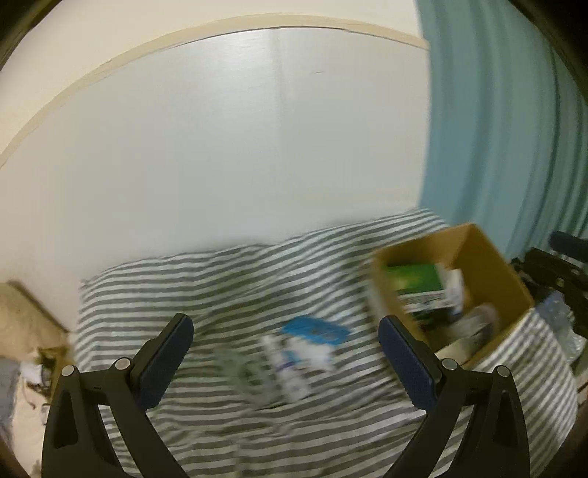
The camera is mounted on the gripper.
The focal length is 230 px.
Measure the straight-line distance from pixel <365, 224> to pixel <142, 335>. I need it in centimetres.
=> About 46.9 cm
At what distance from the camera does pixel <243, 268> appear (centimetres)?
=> About 40.2 cm
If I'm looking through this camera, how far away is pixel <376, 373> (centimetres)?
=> About 26.2 cm
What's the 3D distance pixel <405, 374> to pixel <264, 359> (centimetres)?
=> About 27.7 cm
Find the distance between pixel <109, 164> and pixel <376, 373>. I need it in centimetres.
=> About 53.7 cm
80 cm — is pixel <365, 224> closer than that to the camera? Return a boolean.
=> True
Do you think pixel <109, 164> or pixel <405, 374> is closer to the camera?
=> Pixel <405, 374>
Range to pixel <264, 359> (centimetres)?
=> About 31.3 cm
